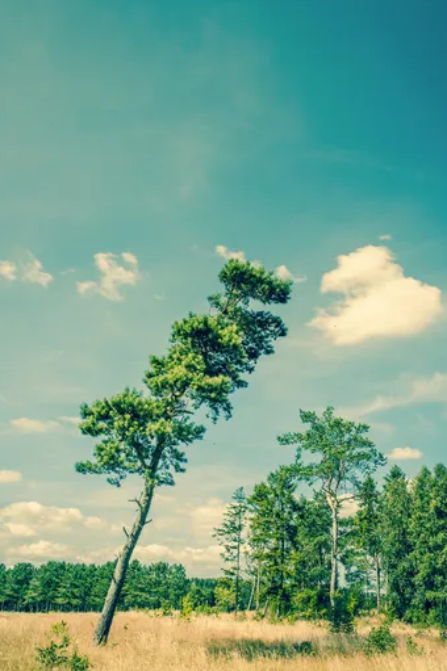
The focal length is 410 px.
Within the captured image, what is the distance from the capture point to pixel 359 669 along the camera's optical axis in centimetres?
890

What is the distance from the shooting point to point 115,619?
19.9m

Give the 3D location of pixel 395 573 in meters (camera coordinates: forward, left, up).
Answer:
(34.18, -14.68, -20.46)

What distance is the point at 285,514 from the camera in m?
30.2

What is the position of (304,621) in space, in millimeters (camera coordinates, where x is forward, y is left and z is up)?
(24620, -4958, -17640)

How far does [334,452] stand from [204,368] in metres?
13.9

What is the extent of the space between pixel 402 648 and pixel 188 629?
27.6ft

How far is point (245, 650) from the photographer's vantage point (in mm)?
12648

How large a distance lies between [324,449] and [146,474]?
1431 cm

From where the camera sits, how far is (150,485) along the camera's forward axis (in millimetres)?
13002

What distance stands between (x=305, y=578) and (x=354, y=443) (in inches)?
986

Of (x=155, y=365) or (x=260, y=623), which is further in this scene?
(x=260, y=623)

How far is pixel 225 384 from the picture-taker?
44.5 feet

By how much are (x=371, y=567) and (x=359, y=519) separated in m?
33.0

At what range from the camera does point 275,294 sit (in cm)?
1580

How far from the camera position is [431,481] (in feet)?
101

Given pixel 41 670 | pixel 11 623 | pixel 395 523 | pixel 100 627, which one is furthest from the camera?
pixel 395 523

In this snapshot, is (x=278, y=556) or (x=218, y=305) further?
(x=278, y=556)

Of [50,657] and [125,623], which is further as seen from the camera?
[125,623]

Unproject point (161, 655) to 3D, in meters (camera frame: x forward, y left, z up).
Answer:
(11.31, 1.74, -8.97)

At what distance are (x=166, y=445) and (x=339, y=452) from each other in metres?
14.0

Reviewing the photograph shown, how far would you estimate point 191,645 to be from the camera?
13.3m

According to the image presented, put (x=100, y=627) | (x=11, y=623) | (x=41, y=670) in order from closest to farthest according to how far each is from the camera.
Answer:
1. (x=41, y=670)
2. (x=100, y=627)
3. (x=11, y=623)
